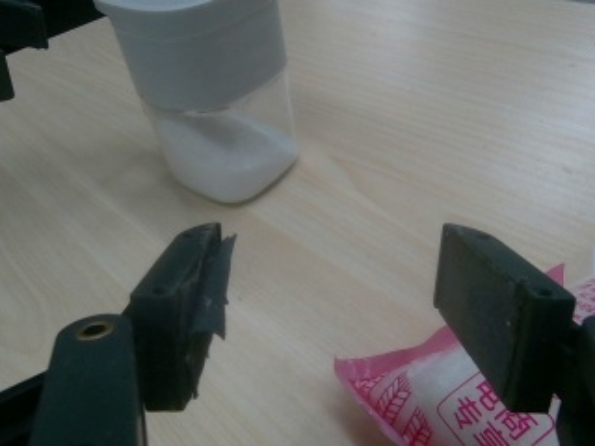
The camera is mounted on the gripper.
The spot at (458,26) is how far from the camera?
39.0 cm.

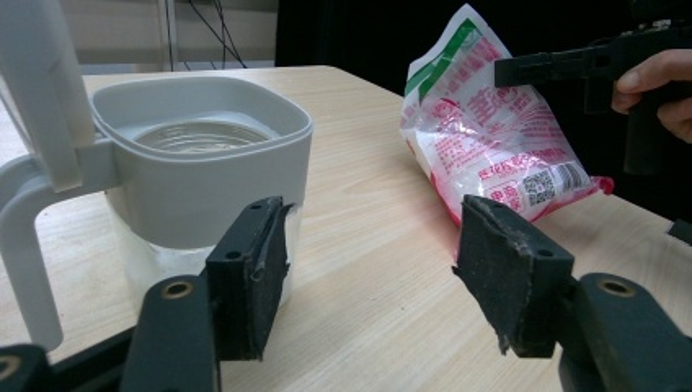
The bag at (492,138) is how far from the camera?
29.3 cm.

